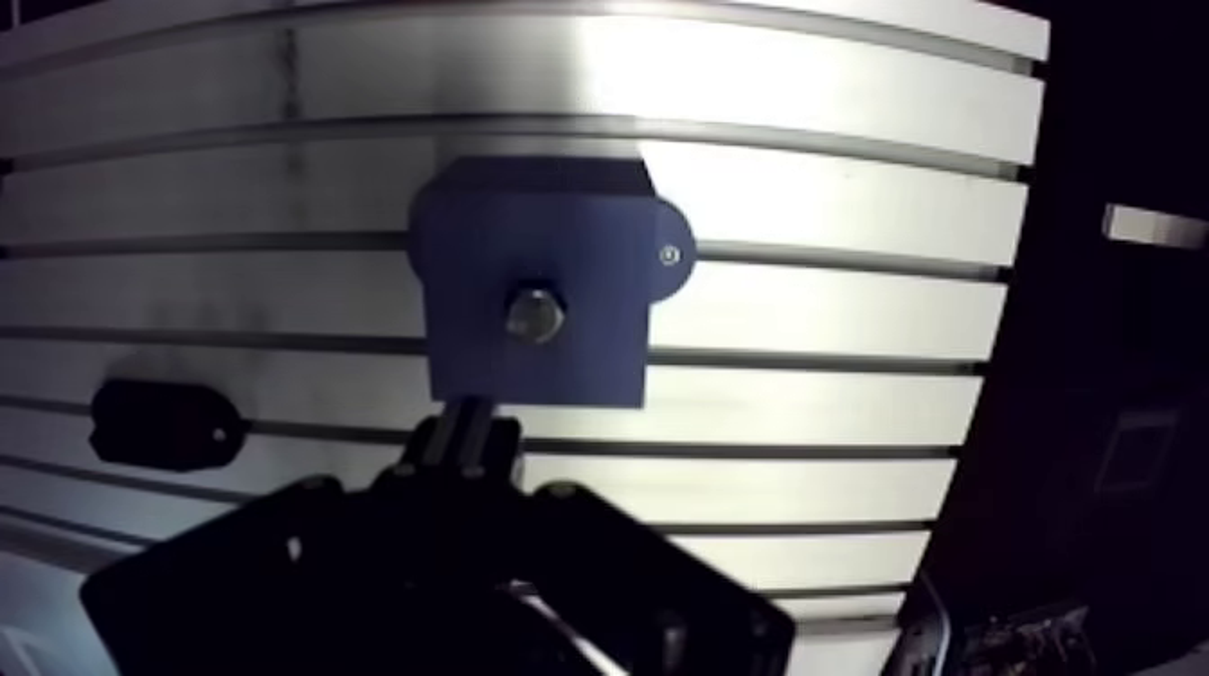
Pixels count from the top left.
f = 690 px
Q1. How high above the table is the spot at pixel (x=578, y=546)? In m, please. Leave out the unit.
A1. 0.185

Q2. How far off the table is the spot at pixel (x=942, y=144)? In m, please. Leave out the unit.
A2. 0.000

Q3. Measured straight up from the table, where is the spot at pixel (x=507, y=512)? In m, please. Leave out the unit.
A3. 0.175

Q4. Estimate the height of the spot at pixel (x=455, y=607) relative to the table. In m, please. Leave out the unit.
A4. 0.206

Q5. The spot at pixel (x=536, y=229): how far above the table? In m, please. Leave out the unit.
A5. 0.070

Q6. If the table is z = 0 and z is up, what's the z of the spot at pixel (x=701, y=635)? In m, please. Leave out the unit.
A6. 0.208

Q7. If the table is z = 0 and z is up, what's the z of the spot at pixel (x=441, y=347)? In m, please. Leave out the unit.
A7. 0.071

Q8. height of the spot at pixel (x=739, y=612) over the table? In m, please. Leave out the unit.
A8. 0.204

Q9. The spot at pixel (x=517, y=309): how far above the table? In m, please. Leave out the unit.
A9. 0.079

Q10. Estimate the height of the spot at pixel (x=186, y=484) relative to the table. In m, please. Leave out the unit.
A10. 0.000

